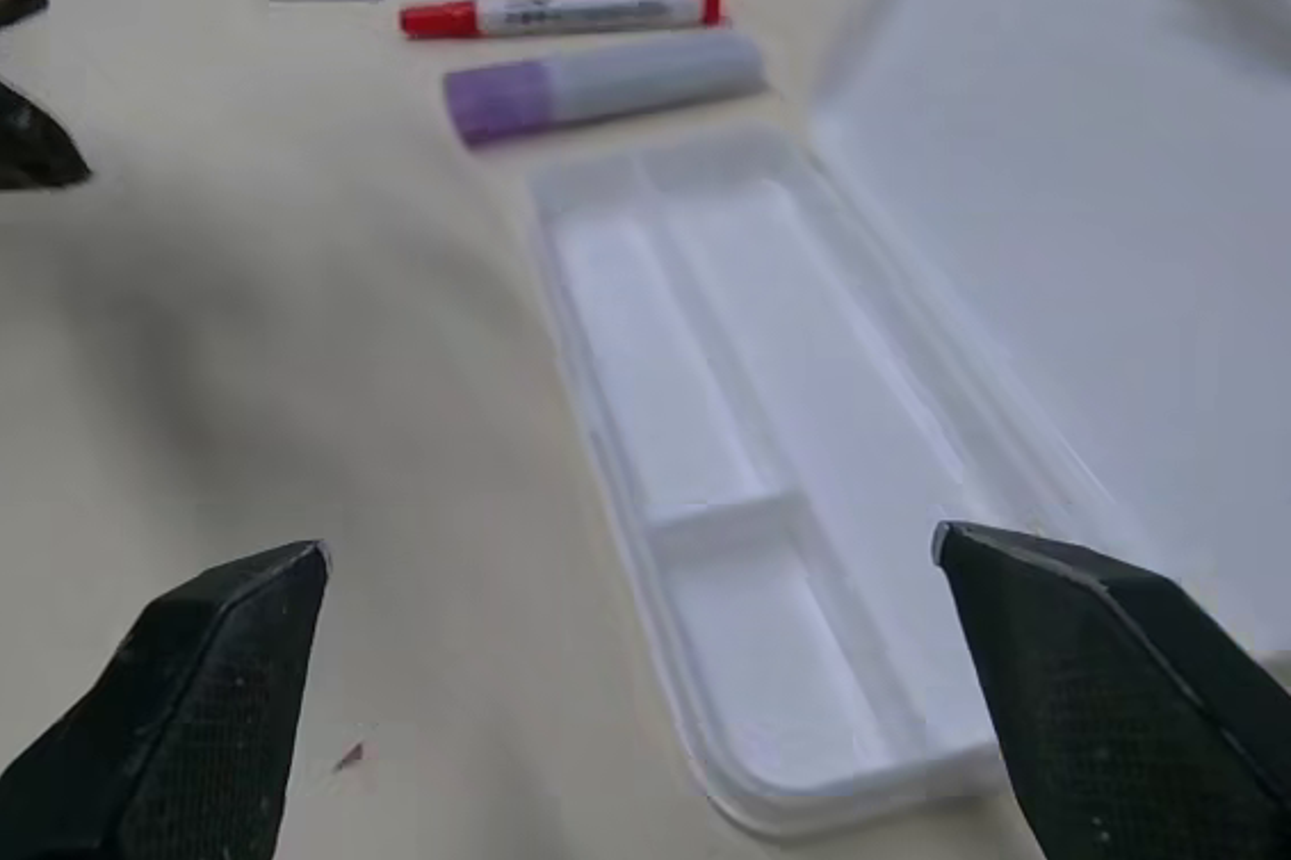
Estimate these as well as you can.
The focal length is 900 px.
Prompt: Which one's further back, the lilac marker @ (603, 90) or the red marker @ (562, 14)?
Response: The more distant is the red marker.

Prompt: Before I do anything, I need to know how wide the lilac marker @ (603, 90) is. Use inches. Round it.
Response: Somewhere near 1in.

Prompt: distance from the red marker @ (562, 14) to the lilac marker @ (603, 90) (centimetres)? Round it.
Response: They're about 7cm apart.

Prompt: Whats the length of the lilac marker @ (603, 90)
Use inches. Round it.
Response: 4in, roughly.

